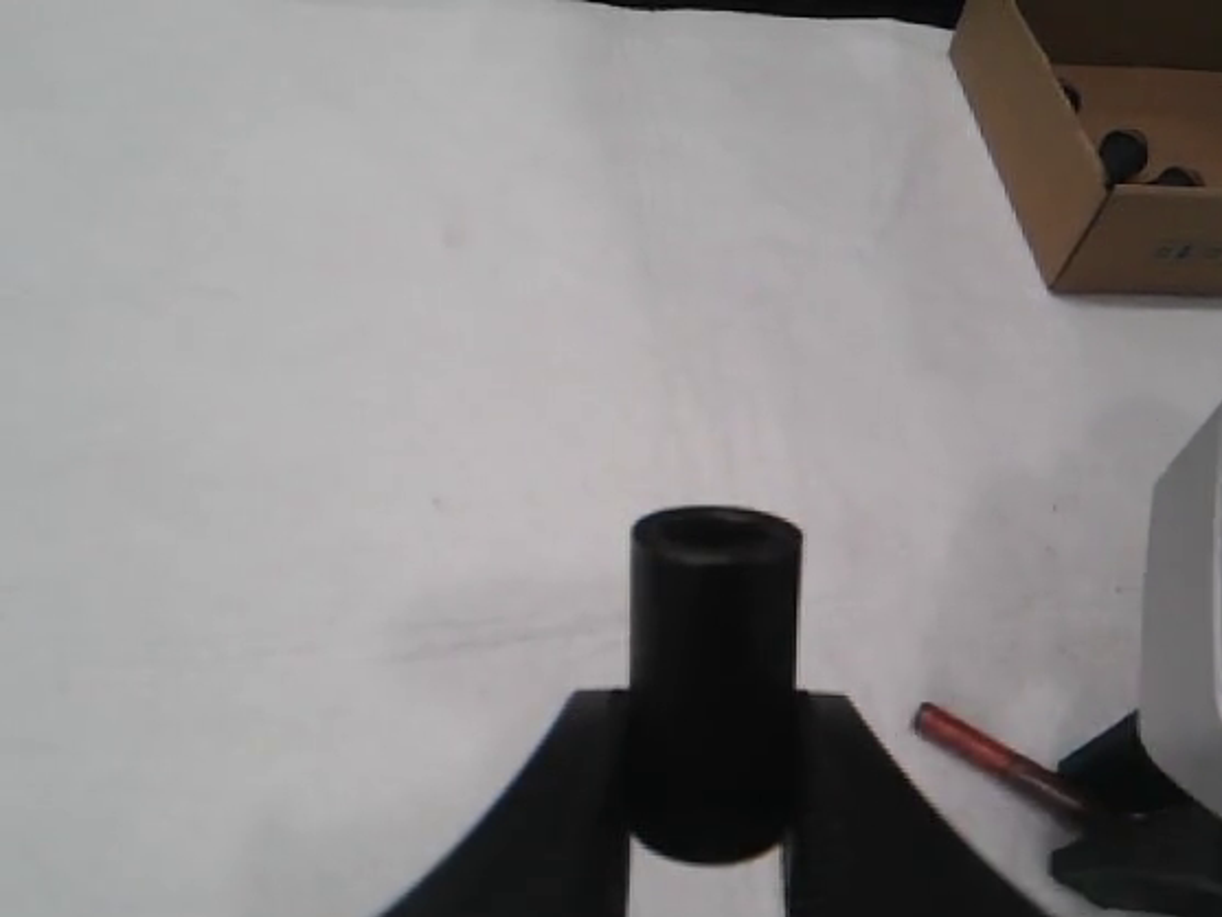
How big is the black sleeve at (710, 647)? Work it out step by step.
Physical size: about 3.8 cm
Edge pixels: (710, 507), (710, 865)
Size in pixels = 865 - 507 = 358 px
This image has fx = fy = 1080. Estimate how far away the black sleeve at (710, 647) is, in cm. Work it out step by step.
Distance from the camera = focal length * physical size / size in pixels = 1080 * 3.8 / 358 = 11.5 cm
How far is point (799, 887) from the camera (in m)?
0.10
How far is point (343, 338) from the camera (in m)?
0.34
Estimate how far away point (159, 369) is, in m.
0.32
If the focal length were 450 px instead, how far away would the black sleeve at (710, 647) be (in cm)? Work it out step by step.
Distance from the camera = focal length * physical size / size in pixels = 450 * 3.8 / 358 = 4.8 cm
